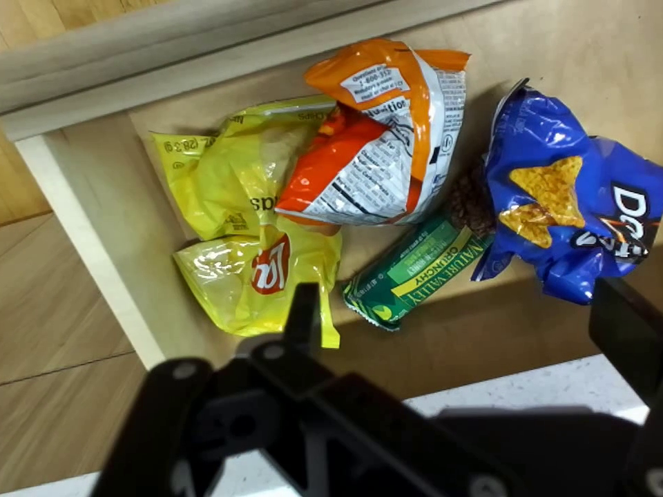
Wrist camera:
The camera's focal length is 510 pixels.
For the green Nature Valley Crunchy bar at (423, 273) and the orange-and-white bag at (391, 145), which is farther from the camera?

green Nature Valley Crunchy bar

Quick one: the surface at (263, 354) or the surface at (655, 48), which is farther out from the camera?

surface at (655, 48)

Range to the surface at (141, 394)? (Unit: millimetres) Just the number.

104

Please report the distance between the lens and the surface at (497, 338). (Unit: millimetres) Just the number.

343

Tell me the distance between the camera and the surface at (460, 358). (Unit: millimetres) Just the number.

335

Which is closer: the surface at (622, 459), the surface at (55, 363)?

surface at (622, 459)

